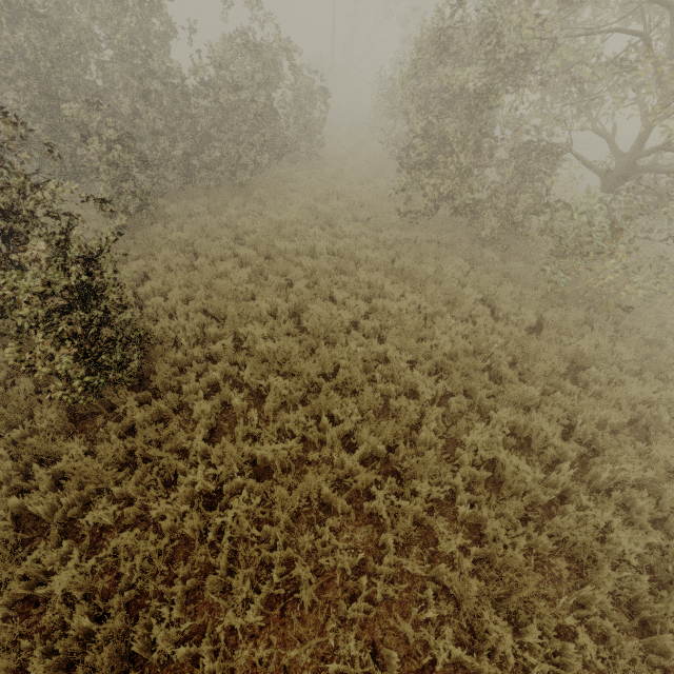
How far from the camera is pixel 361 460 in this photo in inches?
213

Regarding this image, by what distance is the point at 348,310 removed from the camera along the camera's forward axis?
8039 millimetres

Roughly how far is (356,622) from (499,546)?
77.8 inches

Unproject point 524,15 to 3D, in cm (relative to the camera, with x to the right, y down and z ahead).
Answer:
(426, -729, 764)

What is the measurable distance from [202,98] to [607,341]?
1409cm

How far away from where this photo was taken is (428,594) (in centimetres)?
403

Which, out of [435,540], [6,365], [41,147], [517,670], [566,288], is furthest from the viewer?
[41,147]

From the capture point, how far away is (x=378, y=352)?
6973 mm

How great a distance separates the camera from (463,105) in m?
7.98

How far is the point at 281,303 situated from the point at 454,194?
6.28 m

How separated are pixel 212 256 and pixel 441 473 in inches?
327

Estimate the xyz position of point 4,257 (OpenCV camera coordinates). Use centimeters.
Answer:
(-521, -125, 528)

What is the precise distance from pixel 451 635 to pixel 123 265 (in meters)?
10.2

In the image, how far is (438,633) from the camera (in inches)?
152

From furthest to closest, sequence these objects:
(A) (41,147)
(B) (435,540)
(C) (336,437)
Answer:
1. (A) (41,147)
2. (C) (336,437)
3. (B) (435,540)

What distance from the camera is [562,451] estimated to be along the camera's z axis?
5.43m

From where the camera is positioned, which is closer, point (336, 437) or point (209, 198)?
point (336, 437)

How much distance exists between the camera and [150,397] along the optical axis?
20.2 feet

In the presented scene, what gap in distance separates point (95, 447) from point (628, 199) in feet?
38.5

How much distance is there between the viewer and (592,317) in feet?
26.9

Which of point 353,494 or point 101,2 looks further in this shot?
point 101,2

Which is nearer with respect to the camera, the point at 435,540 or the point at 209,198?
the point at 435,540

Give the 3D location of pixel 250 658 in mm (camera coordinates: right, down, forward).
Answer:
(-940, 3479, 3645)
